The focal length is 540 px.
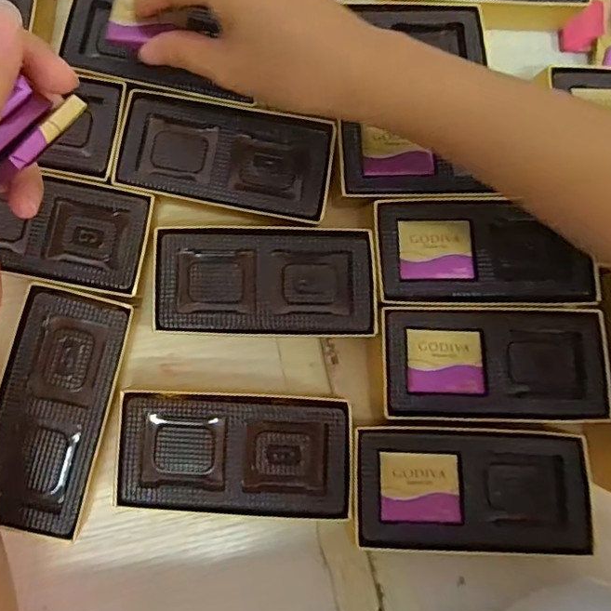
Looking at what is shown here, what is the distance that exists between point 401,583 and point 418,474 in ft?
0.225

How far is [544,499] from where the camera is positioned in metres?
0.307

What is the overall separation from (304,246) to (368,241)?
3.4 cm

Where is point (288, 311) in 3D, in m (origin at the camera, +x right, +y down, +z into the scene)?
(-0.011, 0.001, 0.292)

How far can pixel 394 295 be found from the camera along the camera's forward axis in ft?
0.969

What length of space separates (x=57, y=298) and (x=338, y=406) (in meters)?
0.154

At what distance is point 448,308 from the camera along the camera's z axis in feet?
0.989

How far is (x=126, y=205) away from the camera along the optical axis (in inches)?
10.73

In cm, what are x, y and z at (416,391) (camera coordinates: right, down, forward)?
(5.2, 4.0, 29.6)

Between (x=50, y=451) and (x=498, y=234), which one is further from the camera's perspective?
(x=498, y=234)

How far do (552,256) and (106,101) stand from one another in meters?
0.255

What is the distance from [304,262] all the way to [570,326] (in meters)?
0.141

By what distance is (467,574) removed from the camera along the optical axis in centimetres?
32.9

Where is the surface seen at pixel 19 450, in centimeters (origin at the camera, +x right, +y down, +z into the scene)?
(-14.1, 7.0, 25.9)

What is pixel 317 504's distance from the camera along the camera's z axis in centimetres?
28.8

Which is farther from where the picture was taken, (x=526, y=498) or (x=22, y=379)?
(x=526, y=498)

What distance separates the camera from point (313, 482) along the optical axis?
0.288 meters

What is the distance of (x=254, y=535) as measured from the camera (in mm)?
312

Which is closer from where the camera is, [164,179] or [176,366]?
[164,179]

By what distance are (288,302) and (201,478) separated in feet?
0.319

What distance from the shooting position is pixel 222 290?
28.7 centimetres
